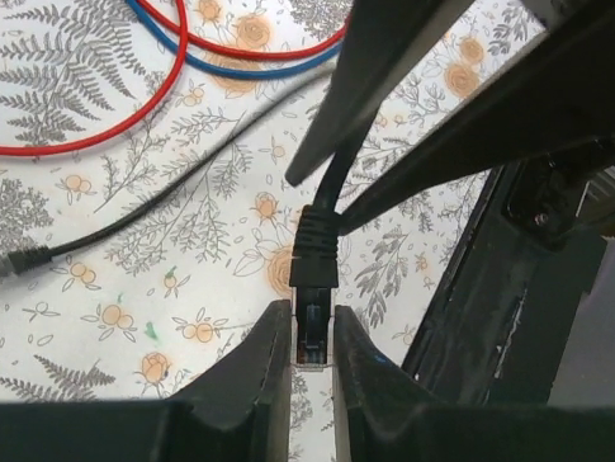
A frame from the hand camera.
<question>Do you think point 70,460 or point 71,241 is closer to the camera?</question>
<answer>It looks like point 70,460 is nearer.</answer>
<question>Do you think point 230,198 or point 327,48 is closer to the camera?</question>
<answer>It looks like point 230,198 is nearer.</answer>
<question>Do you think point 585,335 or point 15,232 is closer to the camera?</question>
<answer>It looks like point 15,232 is nearer.</answer>
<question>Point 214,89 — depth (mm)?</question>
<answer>Depth: 394 millimetres.</answer>
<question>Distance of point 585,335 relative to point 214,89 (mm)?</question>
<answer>It's about 385 millimetres.</answer>
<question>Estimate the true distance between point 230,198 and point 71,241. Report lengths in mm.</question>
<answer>Somewhere around 111 millimetres.</answer>
